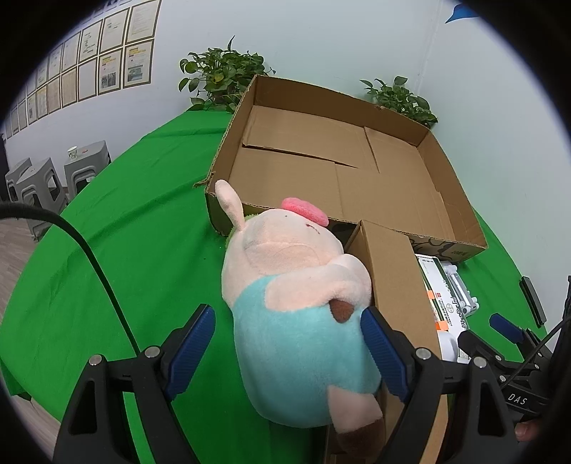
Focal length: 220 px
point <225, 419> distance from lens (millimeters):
135
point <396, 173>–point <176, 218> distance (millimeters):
399
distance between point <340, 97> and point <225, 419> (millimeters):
544
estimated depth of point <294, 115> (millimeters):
398
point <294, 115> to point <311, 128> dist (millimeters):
51
